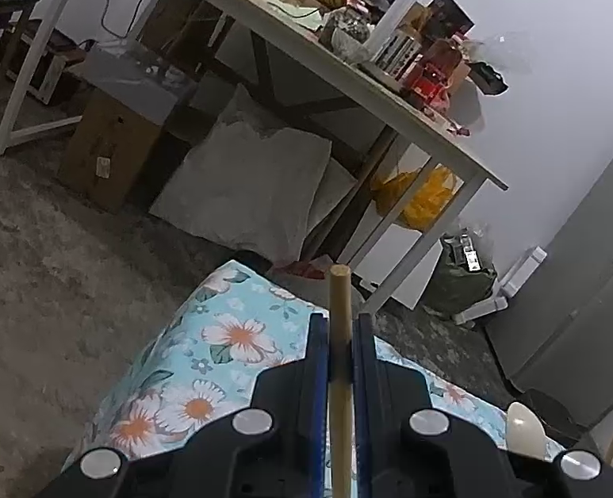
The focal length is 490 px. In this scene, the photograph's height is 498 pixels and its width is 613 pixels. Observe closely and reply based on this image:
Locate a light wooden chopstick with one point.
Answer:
(340, 419)

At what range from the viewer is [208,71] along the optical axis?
2115mm

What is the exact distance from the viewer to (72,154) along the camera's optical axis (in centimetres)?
128.1

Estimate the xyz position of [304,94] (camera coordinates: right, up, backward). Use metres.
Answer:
(-0.015, 0.646, -1.978)

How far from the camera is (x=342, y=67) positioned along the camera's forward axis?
0.94 meters

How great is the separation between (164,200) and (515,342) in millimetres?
1674

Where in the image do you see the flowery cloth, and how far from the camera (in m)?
[212,395], 0.360 m

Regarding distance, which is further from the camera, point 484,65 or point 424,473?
point 484,65

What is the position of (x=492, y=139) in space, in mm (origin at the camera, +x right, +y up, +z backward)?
(905, 528, -2209)

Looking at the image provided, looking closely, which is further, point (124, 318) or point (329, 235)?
point (329, 235)

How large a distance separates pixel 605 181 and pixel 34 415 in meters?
2.49

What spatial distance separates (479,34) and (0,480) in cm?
239.1

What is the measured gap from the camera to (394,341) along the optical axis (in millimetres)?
1807

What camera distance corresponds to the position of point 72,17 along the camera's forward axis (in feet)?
5.83

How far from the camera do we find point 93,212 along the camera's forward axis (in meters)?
1.31

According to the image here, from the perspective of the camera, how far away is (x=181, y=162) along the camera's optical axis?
1465 mm

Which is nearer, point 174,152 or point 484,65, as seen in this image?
point 174,152

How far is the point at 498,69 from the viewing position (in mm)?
1933

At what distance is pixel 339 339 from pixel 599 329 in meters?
2.17
